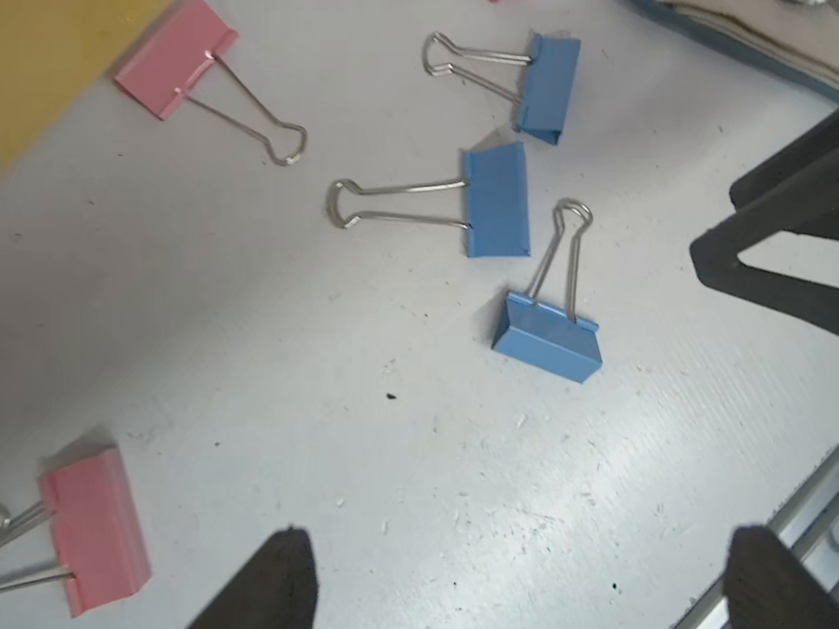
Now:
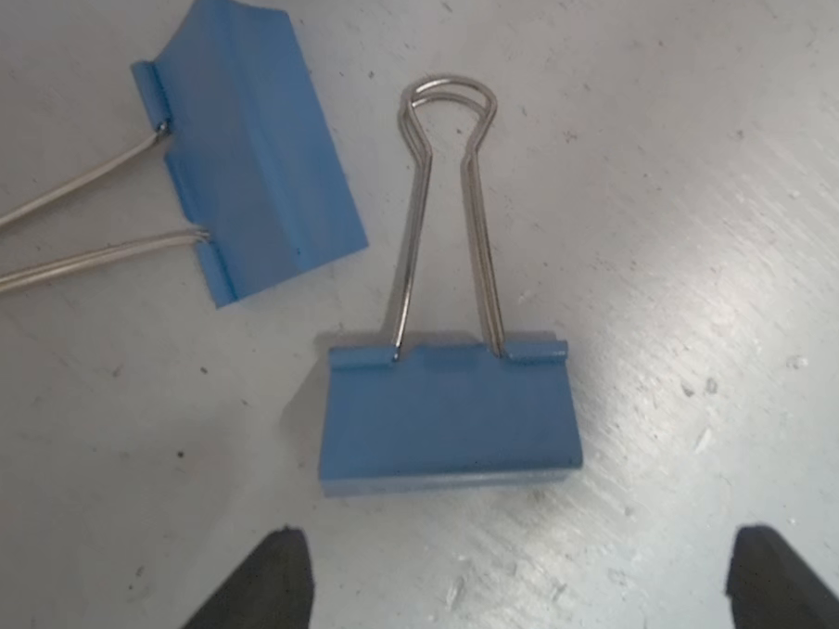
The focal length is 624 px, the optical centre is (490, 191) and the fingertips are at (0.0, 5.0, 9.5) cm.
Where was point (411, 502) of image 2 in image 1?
[514, 372]
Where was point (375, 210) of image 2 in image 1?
[536, 243]
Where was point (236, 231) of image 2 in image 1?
[480, 229]
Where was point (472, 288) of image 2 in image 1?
[565, 288]
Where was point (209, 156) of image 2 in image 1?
[479, 194]
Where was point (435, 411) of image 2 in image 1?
[544, 329]
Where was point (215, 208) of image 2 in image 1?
[475, 217]
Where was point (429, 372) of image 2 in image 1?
[543, 317]
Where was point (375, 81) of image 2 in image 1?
[547, 192]
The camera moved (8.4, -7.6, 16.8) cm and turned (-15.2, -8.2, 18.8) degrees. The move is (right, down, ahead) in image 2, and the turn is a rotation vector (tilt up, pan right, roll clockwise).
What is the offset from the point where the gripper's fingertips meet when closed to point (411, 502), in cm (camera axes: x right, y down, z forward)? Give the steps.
Match in image 1: (514, 372)
Lens distortion: small
Without the rotation = (514, 372) rotated by (15.2, 8.2, -18.8) degrees = (631, 175)
Disparity in y = 175 - 502 = -327 px
Pixels from centre = 175 - 191 = -16 px
Depth = (focal length · move down - pixels from centre · move ahead) / disparity = (624 · (-7.6) - (-16) · 16.8) / (-327) = (-4742.4 - (-268.8)) / (-327) = -4473.6 / (-327) = 13.7 cm
Right of the camera ≈ -1.8 cm
Down from the camera ≈ 6.4 cm
Offset = (right, down, depth) - fingertips = (-1.8, 6.4, 13.7) - (0.0, 5.0, 9.5) = (-1.8, 1.4, 4.2) cm
Between the fingers? no
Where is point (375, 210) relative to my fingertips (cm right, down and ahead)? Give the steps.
Match in image 1: (536, 243)
Lens distortion: small
Without the rotation = (536, 243) rotated by (15.2, 8.2, -18.8) degrees = (615, 45)
Disparity in x = 615 - 375 = 240 px
Pixels from centre = 615 - 490 = 125 px
Depth = (focal length · move right - pixels from centre · move ahead) / disparity = (624 · 8.4 - 125 · 16.8) / 240 = (5241.6 - 2100) / 240 = 3141.6 / 240 = 13.1 cm
Right of the camera = (x - centre x) · depth / focal length = (375 - 490) · 13.1 / 624 = -2.4 cm
Down from the camera = (y - centre y) · depth / focal length = (210 - 191) · 13.1 / 624 = 0.4 cm
Offset = (right, down, depth) - fingertips = (-2.4, 0.4, 13.1) - (0.0, 5.0, 9.5) = (-2.4, -4.6, 3.6) cm
Between the fingers? no
